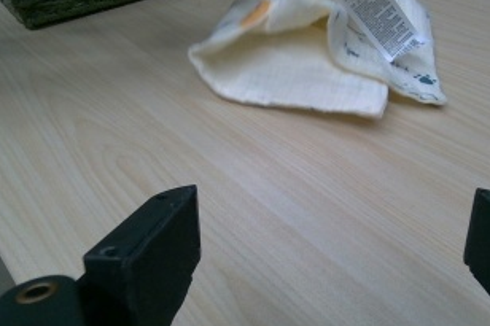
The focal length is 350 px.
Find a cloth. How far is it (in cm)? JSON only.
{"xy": [277, 59], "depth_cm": 24.8}
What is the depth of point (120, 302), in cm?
6.5
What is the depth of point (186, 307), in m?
0.147
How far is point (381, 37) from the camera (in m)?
0.250
